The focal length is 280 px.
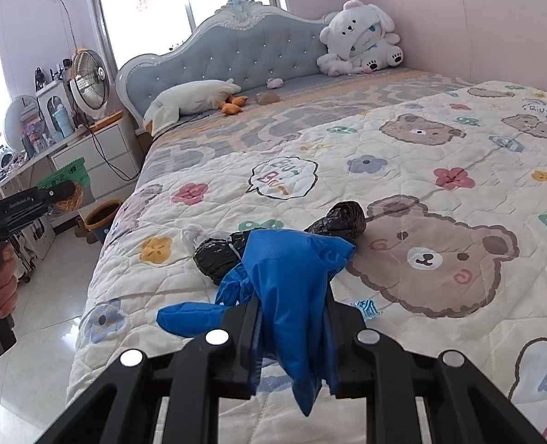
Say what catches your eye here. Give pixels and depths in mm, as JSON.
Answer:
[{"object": "green wrapper", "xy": [68, 174], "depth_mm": 279}, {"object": "white scrap", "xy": [192, 233], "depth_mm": 396}, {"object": "crumpled blue glove", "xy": [291, 276], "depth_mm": 104}]

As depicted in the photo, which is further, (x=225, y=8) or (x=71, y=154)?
(x=225, y=8)

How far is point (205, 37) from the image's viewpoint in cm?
168.3

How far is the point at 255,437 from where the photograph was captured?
0.597 ft

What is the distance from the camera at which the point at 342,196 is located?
460 mm

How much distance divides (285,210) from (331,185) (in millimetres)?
100

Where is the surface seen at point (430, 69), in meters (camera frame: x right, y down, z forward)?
(1.083, -1.062, 1.537)

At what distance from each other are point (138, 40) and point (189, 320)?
7.891 ft

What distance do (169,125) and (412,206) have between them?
1.490 meters

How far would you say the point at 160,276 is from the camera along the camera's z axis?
1.231 ft

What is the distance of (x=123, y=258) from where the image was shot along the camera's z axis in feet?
1.429

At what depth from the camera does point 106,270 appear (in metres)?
0.429

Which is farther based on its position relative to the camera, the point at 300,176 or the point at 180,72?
the point at 180,72

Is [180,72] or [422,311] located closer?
[422,311]

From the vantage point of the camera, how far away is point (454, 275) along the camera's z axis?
0.874 feet

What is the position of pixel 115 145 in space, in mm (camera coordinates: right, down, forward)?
(-1047, -488, 1601)

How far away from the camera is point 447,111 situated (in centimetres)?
75.1

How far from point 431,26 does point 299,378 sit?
6.855ft
